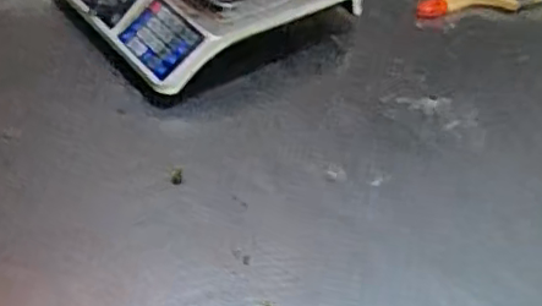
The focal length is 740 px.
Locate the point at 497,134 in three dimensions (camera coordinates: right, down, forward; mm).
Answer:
(287, -23, 962)

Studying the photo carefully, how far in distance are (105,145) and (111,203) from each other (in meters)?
0.106

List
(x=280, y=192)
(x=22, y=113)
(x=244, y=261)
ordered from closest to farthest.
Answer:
(x=244, y=261), (x=280, y=192), (x=22, y=113)

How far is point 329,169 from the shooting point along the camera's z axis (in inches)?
34.94

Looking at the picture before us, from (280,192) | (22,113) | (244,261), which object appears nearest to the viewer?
(244,261)

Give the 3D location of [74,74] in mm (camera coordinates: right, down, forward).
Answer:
(-270, -108, 1003)

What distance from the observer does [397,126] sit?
0.965m

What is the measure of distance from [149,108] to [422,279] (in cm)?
40.5

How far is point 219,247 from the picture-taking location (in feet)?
2.561

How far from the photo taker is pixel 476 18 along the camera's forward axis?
111.6 cm

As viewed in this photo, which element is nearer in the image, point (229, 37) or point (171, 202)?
point (171, 202)

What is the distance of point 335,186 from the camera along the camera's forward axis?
869mm

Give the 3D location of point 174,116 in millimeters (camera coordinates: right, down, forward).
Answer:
(-124, -46, 942)

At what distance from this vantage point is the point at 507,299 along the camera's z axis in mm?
757

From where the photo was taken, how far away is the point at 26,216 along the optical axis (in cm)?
80.0

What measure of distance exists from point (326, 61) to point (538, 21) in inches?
12.60

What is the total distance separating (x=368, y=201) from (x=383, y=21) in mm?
366

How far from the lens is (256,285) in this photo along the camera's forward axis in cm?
74.6

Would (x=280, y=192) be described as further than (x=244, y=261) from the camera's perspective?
Yes

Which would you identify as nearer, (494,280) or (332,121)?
(494,280)

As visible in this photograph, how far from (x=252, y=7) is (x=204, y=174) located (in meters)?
0.230

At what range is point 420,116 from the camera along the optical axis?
3.197 feet

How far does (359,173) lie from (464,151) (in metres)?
0.141
